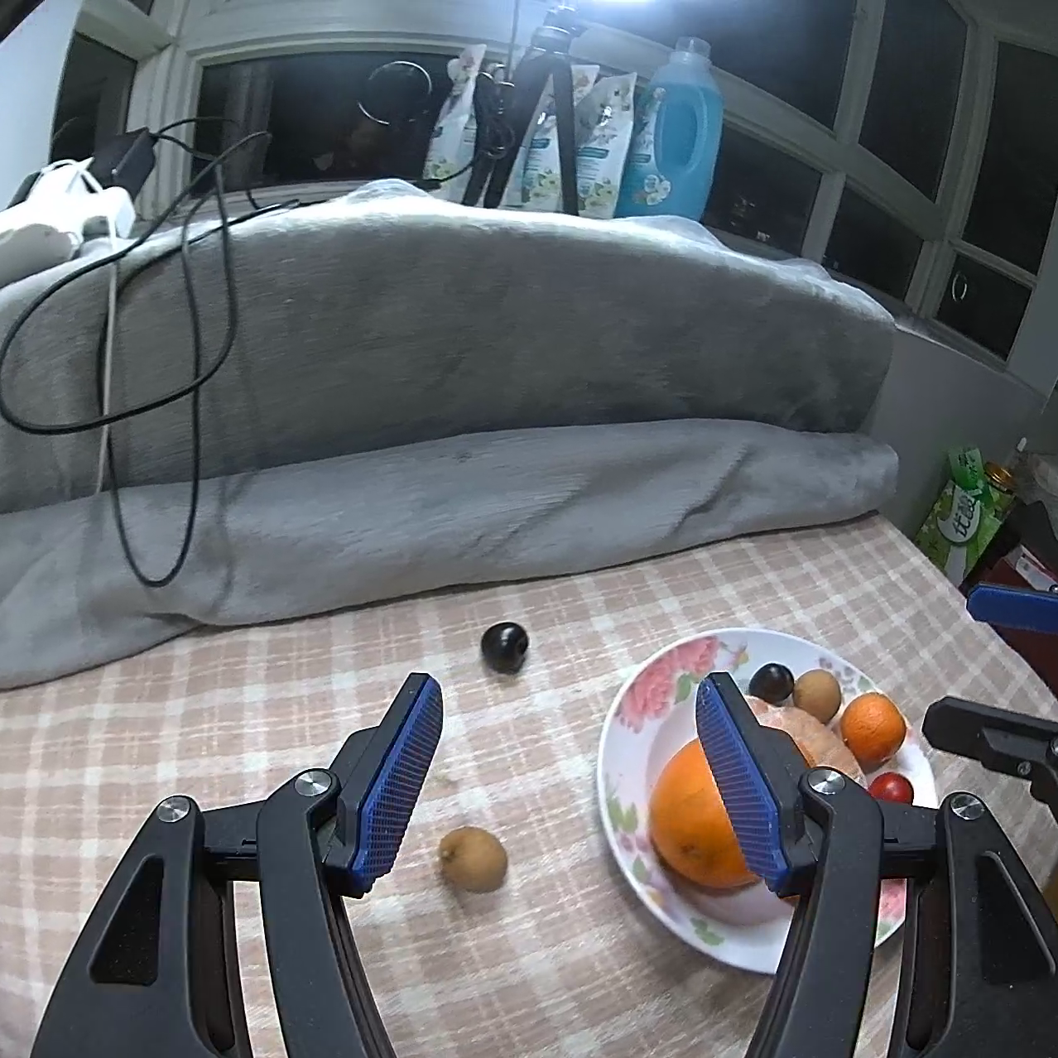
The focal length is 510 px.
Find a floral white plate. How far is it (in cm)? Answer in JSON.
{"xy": [637, 819], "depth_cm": 18.0}
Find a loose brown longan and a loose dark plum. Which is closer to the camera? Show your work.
Loose brown longan: at (473, 858), depth: about 16.1 cm
Loose dark plum: at (504, 646), depth: about 24.9 cm
Compare the depths: 16.1 < 24.9
Closer to the camera: loose brown longan
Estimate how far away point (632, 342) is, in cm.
29.8
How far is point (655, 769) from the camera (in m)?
0.208
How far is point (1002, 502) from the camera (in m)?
0.597
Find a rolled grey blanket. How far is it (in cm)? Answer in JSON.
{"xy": [414, 514], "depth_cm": 26.0}
